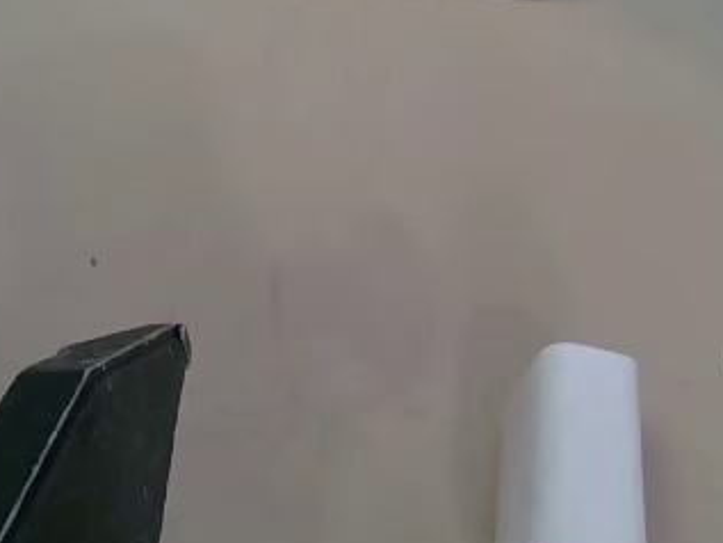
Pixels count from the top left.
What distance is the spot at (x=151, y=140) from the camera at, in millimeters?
Around 252 mm

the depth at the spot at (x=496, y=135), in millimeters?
Around 279 mm

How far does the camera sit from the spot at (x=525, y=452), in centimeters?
Around 19.5 cm

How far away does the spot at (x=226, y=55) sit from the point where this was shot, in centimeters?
Around 27.8 cm

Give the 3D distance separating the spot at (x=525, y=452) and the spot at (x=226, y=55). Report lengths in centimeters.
Around 15.5 cm

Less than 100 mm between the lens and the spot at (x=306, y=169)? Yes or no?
No

